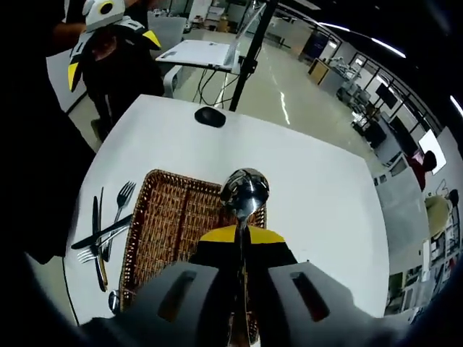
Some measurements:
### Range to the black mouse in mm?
453 mm

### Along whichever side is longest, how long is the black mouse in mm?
100 mm

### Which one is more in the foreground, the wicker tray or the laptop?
the wicker tray

